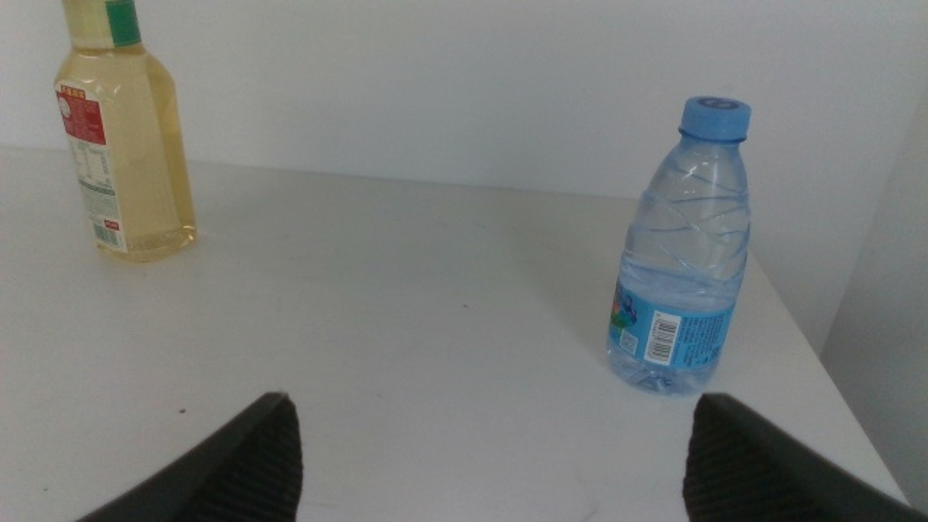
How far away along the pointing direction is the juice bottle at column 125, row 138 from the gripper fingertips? 33.1 cm
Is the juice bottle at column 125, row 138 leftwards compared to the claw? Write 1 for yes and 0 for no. 1
